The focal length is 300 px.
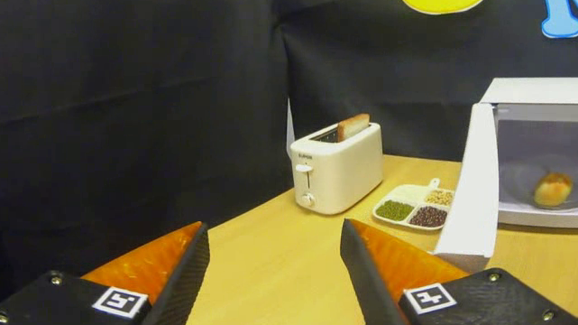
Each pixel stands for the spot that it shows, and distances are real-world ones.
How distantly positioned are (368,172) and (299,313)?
37.2 cm

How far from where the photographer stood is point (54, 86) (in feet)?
1.737

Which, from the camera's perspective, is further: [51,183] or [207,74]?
[207,74]

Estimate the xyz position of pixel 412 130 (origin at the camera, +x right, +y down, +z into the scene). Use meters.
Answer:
(0.359, -0.094, 0.801)

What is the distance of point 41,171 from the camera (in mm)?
557

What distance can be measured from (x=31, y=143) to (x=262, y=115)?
728 mm

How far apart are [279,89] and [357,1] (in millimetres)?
437

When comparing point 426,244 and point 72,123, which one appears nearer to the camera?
point 426,244

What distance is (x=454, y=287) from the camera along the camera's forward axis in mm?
79

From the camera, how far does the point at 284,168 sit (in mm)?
1094

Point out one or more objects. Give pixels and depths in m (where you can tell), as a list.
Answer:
- bread roll (552,190)
- wooden table (287,306): 0.376 m
- white toaster (337,167): 0.537 m

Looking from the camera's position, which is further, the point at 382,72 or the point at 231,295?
the point at 382,72

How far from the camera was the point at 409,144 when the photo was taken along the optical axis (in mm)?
823

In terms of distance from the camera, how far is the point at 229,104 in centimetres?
88.2

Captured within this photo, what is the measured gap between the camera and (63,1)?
0.462m

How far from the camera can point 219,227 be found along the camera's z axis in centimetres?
61.2

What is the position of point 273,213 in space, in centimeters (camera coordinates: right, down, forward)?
(-3.3, 13.0, 64.5)

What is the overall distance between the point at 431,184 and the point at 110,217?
829 millimetres
